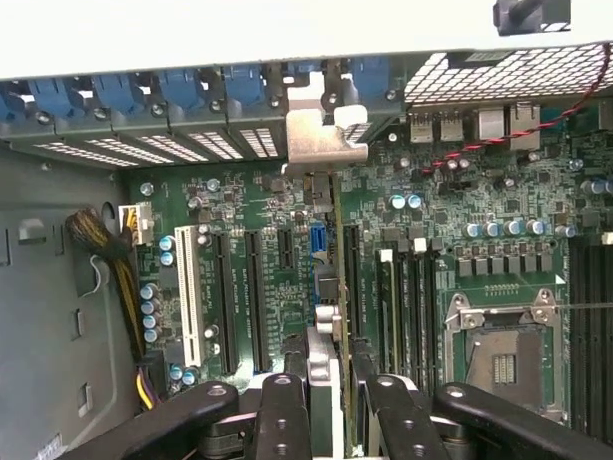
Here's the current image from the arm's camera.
Can you measure the green motherboard at (x=452, y=208) to the spot at (x=510, y=200)?
a. 6.3 cm b. 3.7 cm
Answer:
b
Say the depth of the green motherboard at (x=452, y=208).
a. 24.9 cm b. 51.3 cm
Answer:
a
What's the distance between the spot at (x=118, y=16) and the spot at (x=125, y=202)?
a. 29.8 cm b. 17.0 cm
Answer:
b
If I'm looking through this camera, how far away is the spot at (x=118, y=16)?
a. 19.9 cm b. 9.4 cm
Answer:
b
What's the depth of the spot at (x=510, y=200) in this frame?
a. 11.9 cm b. 24.9 cm
Answer:
b
Camera-to-spot at (x=88, y=259) range?
a. 10.5 cm b. 5.5 cm c. 19.9 cm d. 2.9 cm
Answer:
c
I'm trying to figure out how much farther back the spot at (x=125, y=202) is than the spot at (x=498, y=410). Any idea?
a. 23.8 cm b. 37.4 cm c. 15.1 cm d. 58.9 cm
Answer:
c
